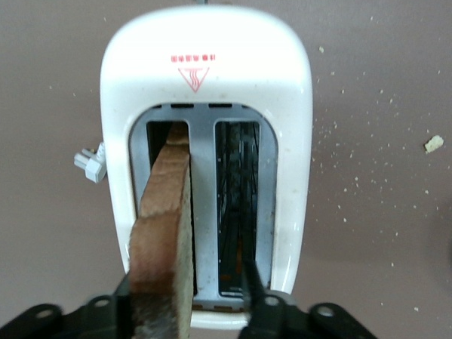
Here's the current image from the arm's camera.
sideways offset the bread slice @ 164,229 vs gripper
Use centimetres. Round it.
left: 1
how far up or down should you move the gripper, in its own frame, to line up on the bread slice @ 164,229 (centimetres)? Round it.
up: 4
